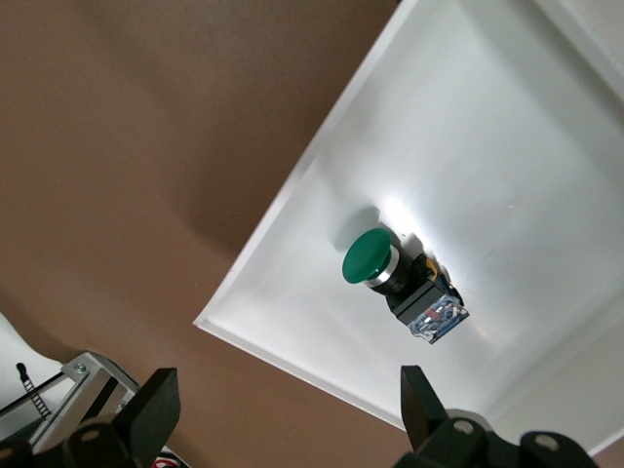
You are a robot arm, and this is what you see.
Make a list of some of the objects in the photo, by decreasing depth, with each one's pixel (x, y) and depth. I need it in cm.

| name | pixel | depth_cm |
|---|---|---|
| green push button switch | [370, 254] | 22.0 |
| white plastic tray | [476, 130] | 21.6 |

